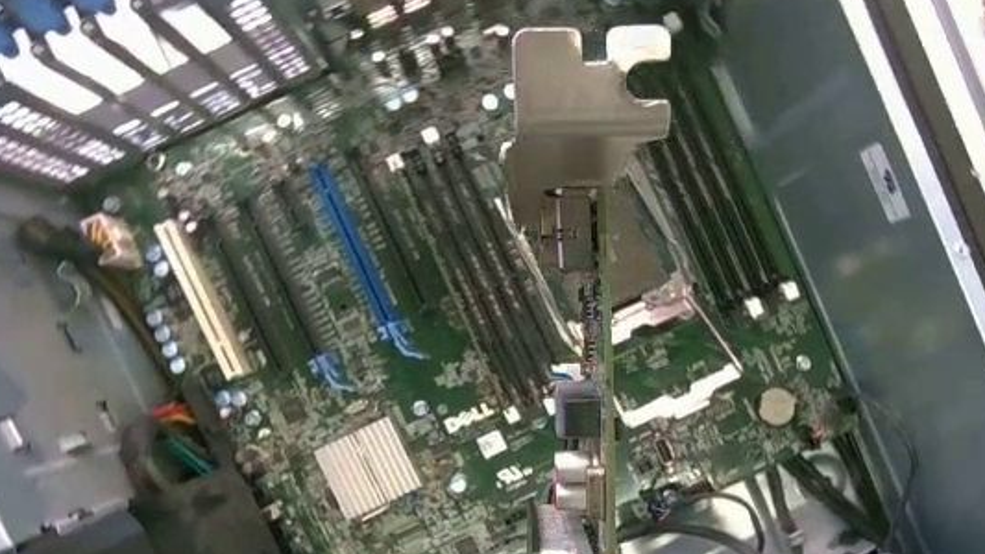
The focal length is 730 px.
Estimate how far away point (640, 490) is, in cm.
38.8
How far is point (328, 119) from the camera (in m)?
0.376
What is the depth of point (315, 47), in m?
0.350
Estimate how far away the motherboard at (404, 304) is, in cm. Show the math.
Physical span ~ 31.3 cm
Edges: (188, 403), (743, 150)
Span in the image = sqrt((743 - 188)**2 + (403 - 150)**2) = 610 px
Depth = focal length * physical span / span in the image = 730 * 31.3 / 610 = 37.5 cm
